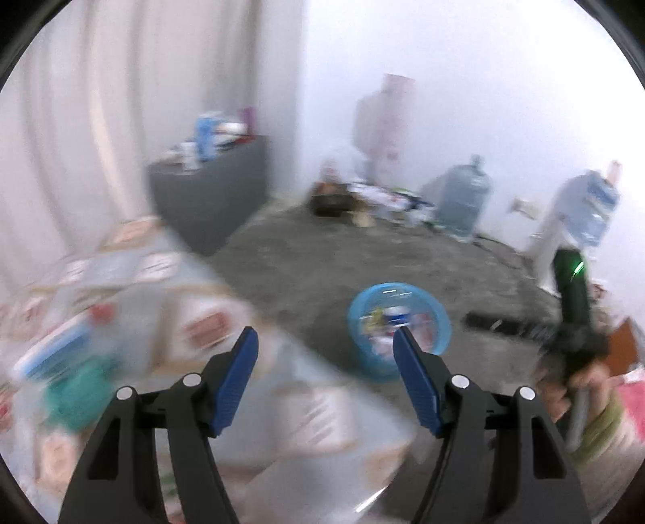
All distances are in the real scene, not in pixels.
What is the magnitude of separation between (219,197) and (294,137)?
1.616 ft

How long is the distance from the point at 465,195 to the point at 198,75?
1449 millimetres

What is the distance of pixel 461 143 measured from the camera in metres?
1.071

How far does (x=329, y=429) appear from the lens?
0.177 meters

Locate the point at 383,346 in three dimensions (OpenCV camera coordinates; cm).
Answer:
(15.7, 18.9, 60.0)

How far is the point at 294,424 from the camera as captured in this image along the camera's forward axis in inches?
7.00

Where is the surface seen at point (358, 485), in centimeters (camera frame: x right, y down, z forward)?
(2.9, 16.7, 14.0)

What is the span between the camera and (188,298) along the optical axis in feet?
0.867

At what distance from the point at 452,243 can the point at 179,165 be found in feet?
4.357

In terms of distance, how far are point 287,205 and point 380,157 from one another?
60.2 cm

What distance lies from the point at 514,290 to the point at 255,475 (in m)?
1.300

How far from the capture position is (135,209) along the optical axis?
0.824 metres

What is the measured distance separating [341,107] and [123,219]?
49.64 inches

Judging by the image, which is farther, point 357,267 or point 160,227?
point 357,267

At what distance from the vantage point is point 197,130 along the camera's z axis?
718 mm

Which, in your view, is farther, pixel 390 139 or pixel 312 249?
pixel 390 139

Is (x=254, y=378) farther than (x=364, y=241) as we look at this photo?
No

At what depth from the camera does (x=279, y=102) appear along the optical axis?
1.016 metres

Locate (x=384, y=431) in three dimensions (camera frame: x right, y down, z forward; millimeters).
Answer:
(53, 137, 177)

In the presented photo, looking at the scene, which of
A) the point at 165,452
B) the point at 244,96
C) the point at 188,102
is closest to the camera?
the point at 165,452

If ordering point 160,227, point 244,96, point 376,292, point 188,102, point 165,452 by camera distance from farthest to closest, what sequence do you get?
point 244,96 > point 188,102 > point 376,292 > point 160,227 > point 165,452

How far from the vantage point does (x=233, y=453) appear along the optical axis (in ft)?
0.497

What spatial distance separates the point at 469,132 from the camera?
1010 mm
